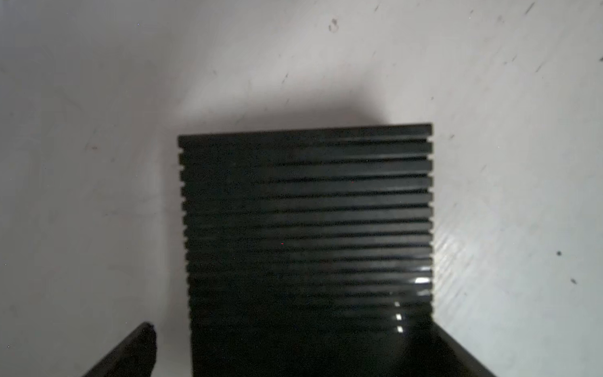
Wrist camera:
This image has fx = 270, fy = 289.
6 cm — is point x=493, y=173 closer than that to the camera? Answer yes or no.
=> no
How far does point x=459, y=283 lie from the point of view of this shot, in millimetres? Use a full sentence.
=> The depth of point x=459, y=283 is 98 mm.
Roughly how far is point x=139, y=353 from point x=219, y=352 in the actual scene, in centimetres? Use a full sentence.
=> The straight-line distance between point x=139, y=353 and point x=219, y=352 is 3.3 cm.
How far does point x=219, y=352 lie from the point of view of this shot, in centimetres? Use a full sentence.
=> Measured from the camera, point x=219, y=352 is 7.1 cm away.
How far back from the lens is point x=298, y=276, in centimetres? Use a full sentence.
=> In camera coordinates, point x=298, y=276 has a depth of 6.9 cm.
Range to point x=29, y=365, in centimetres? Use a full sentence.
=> Seen from the camera, point x=29, y=365 lies at a depth of 9.8 cm.
